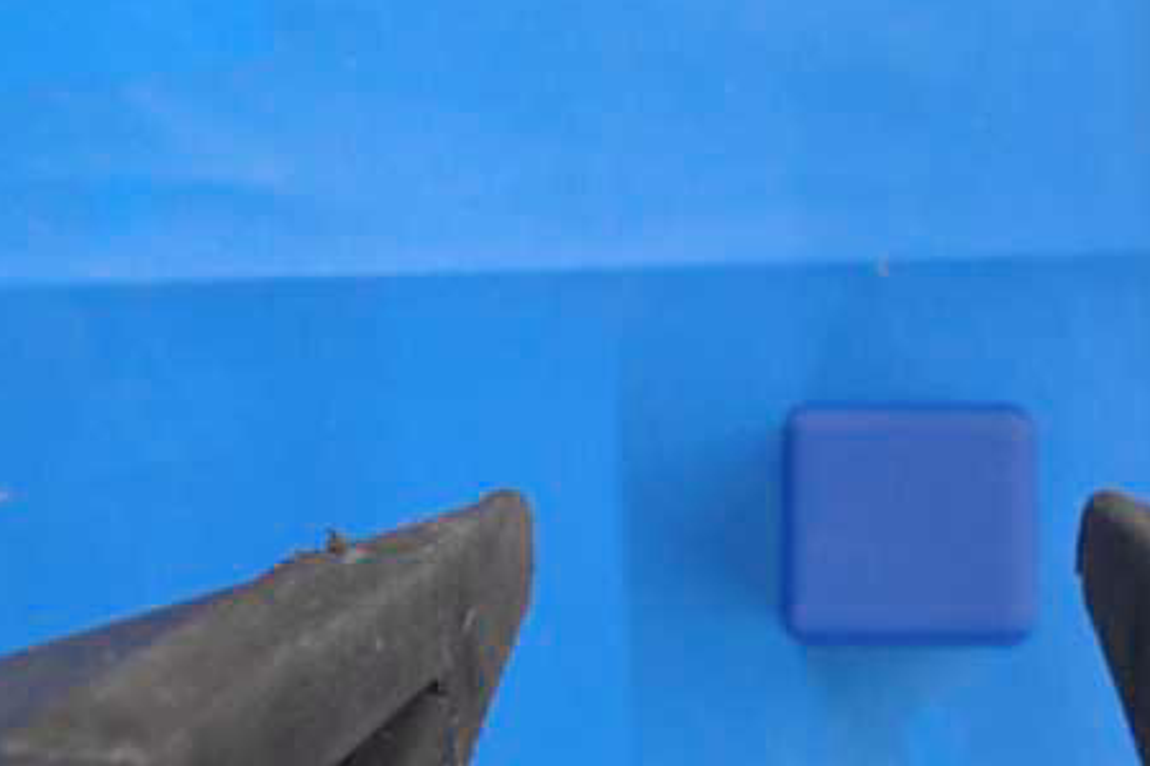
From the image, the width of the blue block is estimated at 40 millimeters.
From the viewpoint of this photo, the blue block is 260 millimeters away.
